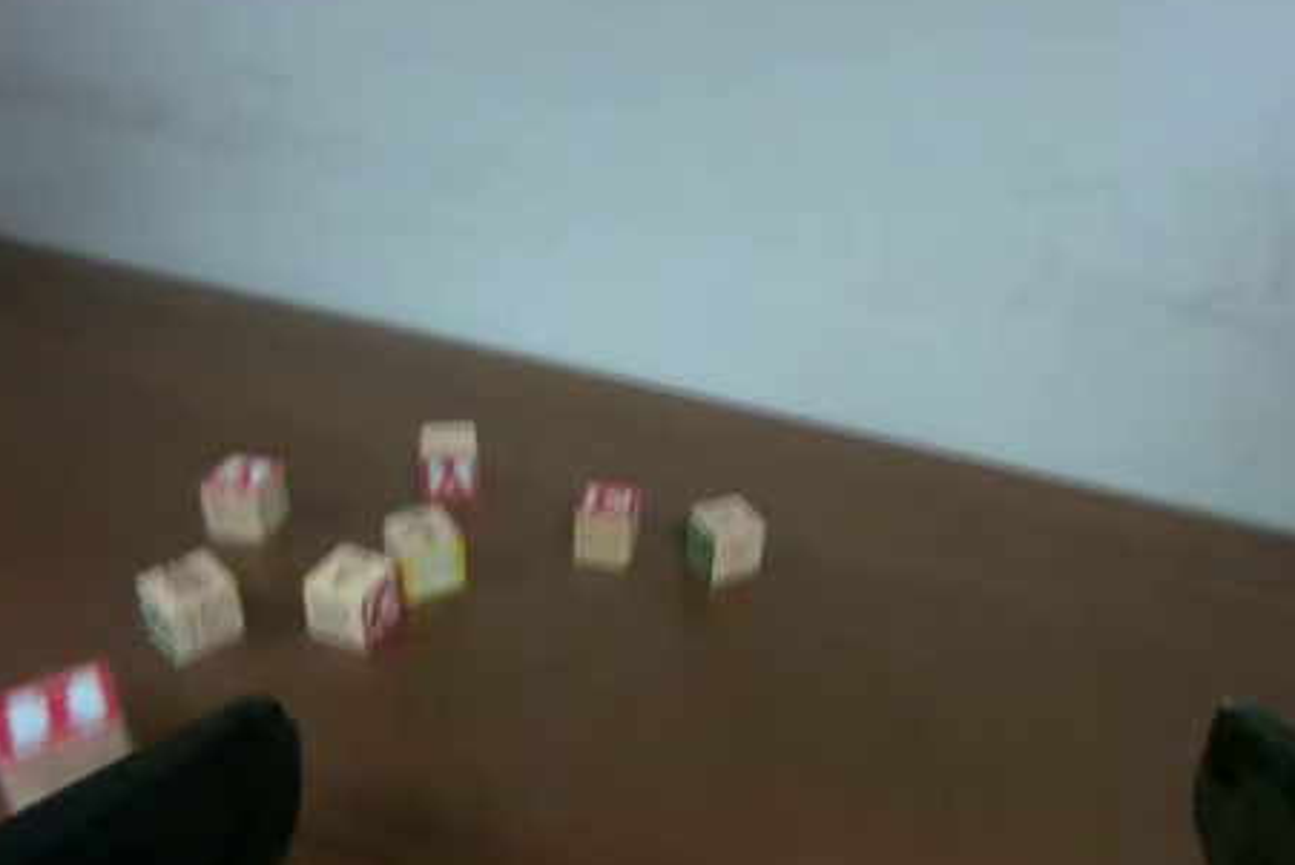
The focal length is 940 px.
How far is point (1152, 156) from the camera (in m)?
0.534
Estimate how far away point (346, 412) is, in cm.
60.9
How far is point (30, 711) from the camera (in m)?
0.270
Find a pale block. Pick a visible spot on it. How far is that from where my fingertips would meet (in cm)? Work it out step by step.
Where the fingertips would meet: at (742, 747), depth ~ 9.5 cm
Pale block: at (188, 590), depth ~ 40.5 cm
Ahead = object depth - fingertip depth = 40.5 - 9.5 = 31.0 cm
Right of the fingertips ~ -24.3 cm
Down from the fingertips ~ 4.6 cm
Distance = sqrt(ahead**2 + right**2 + down**2) = sqrt(31.0**2 + (-24.3)**2 + 4.6**2) = 39.7 cm
